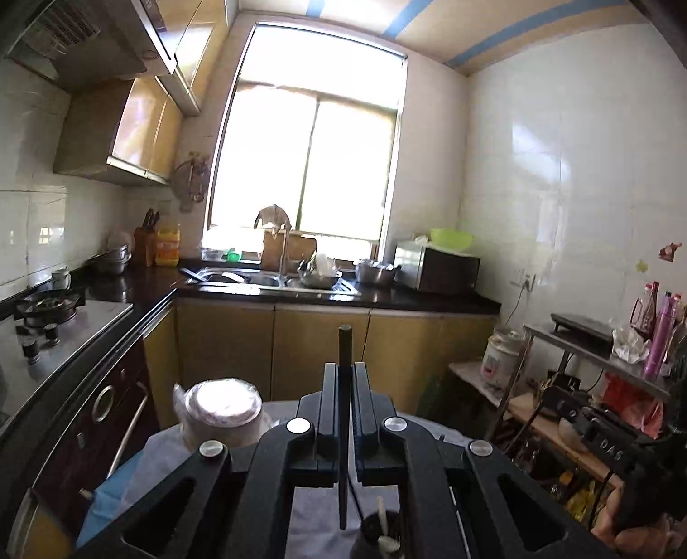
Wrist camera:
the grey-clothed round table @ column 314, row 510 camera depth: 0.356 metres
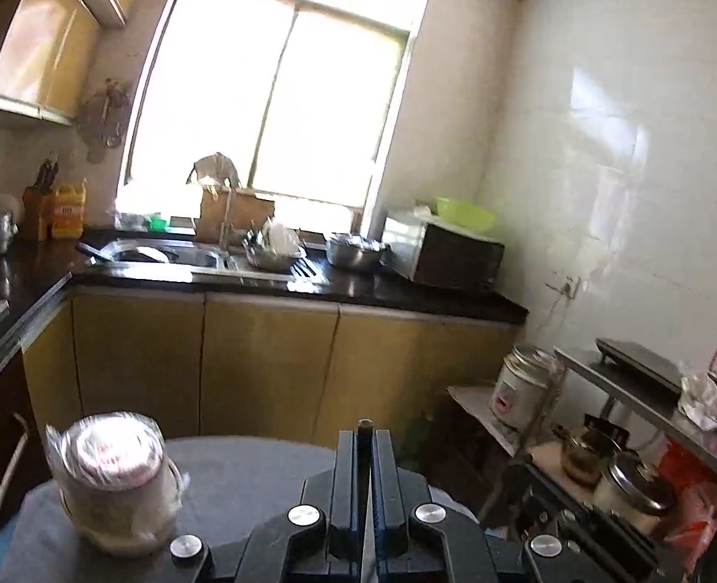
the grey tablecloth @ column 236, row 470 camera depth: 0.578 metres
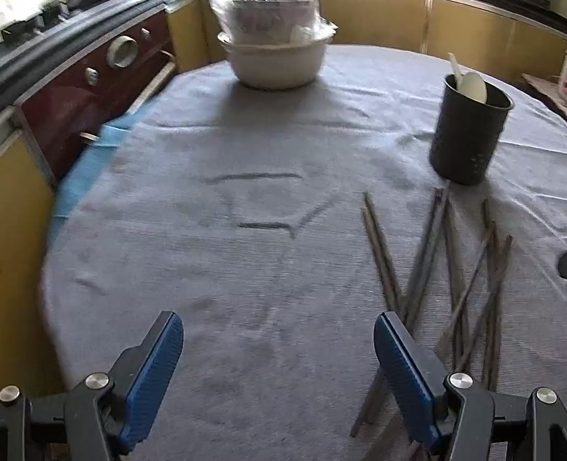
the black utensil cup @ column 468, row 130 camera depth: 0.270 metres
